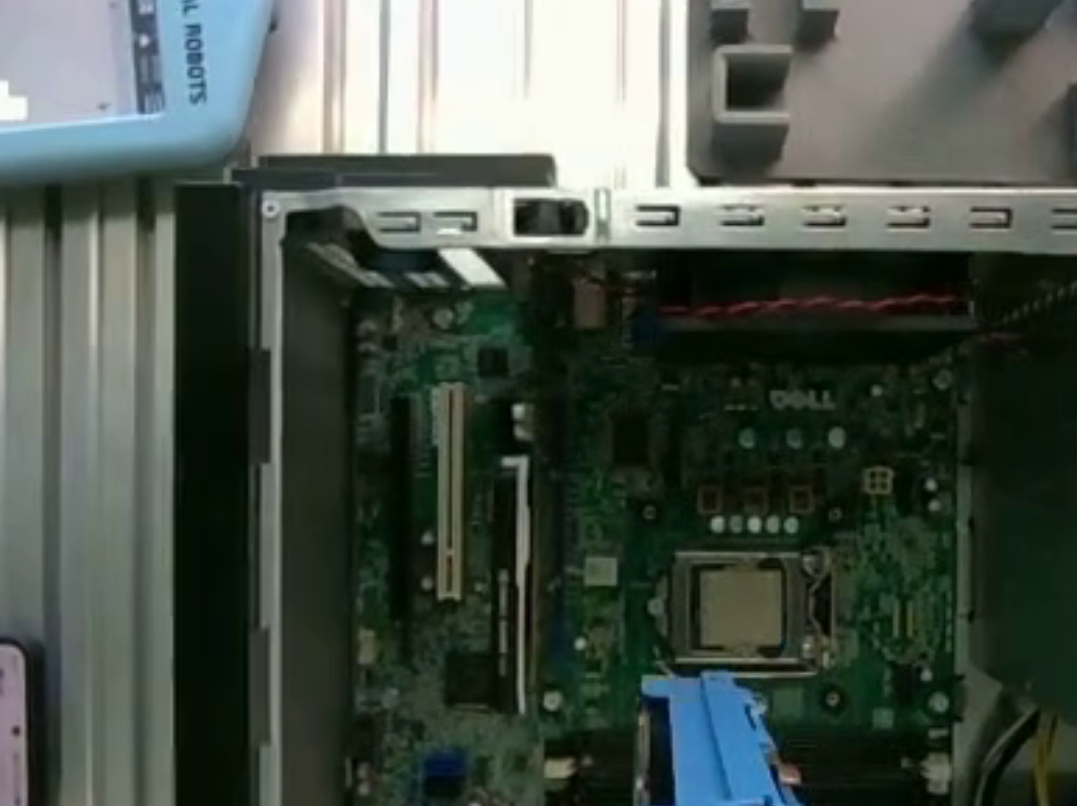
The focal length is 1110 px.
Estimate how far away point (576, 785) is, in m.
0.438
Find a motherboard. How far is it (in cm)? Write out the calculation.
Pixel: (609, 506)
Endpoints: (357, 587), (955, 595)
Span in pixels = sqrt((955 - 357)^2 + (595 - 587)^2) = 598 px
Physical span ≈ 24.2 cm
Distance = focal length * physical span / span in pixels = 1110 * 24.2 / 598 = 44.9 cm
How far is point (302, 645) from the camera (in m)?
0.357
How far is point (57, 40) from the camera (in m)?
0.430
